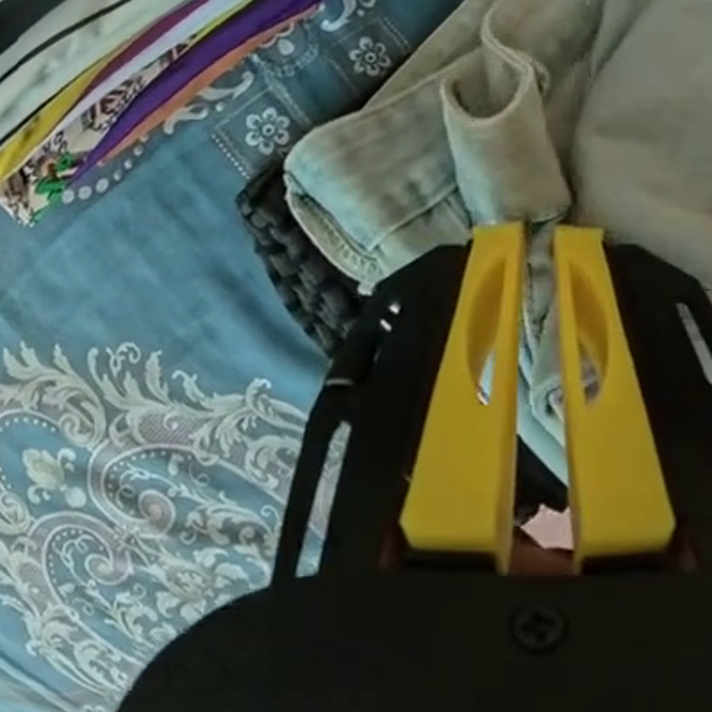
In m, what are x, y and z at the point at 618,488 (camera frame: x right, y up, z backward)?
(0.036, -0.021, -0.065)

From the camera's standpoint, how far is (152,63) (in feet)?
1.05

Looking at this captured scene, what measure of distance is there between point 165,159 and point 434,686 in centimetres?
46.8

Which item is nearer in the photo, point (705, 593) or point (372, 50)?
point (705, 593)

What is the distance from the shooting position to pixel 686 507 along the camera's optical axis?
0.06 metres

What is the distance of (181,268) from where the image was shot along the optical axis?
0.46 m

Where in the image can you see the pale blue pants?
[587,90]

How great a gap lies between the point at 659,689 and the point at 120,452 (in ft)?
1.76

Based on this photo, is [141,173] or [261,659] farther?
[141,173]

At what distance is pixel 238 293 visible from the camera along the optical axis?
0.48 metres

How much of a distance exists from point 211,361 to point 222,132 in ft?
0.68

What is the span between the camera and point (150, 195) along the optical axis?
43.8cm

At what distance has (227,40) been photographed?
1.104ft

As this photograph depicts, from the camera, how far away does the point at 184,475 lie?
1.709 ft

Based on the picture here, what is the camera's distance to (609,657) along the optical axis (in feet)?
0.15

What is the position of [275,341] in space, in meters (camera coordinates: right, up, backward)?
(-0.078, 0.012, -0.500)

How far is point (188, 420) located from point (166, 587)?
0.688 feet

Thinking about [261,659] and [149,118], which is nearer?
[261,659]
